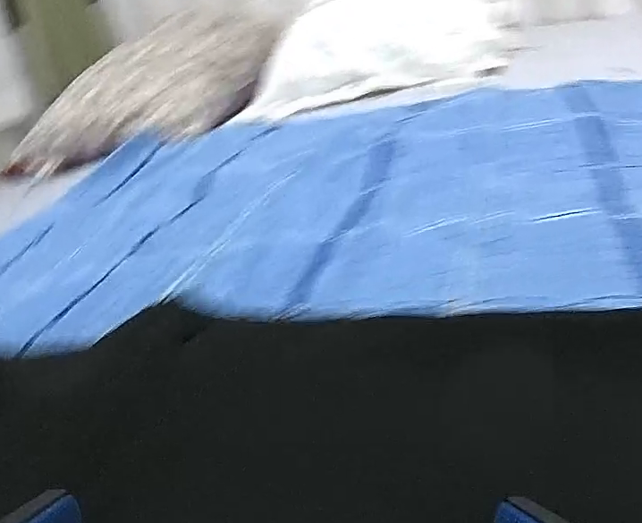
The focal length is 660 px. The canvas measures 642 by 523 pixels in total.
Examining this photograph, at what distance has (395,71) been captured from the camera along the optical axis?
109.8 centimetres

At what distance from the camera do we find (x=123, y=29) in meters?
1.882

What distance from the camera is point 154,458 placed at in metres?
0.281

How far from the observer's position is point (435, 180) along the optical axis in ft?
1.811

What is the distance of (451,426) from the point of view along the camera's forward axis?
0.255m

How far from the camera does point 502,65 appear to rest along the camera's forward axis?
110.0 centimetres

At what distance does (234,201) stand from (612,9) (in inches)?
52.65

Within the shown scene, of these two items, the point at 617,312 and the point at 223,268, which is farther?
the point at 223,268

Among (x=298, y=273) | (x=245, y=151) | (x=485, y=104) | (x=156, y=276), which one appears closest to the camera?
(x=298, y=273)

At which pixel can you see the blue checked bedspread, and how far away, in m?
(477, 215), 0.460 m

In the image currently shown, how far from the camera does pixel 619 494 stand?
0.197m

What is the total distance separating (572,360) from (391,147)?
0.426 meters

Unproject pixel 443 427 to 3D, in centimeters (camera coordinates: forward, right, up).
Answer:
(25.7, 4.9, -6.5)

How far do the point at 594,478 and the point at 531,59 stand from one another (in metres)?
1.040

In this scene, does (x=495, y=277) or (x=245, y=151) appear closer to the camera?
(x=495, y=277)

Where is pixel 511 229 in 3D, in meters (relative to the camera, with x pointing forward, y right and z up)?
(0.424, 0.123, 0.022)

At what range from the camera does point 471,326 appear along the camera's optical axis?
320mm

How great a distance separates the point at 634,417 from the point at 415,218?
0.909ft

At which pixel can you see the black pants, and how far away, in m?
[387, 430], 0.263 m
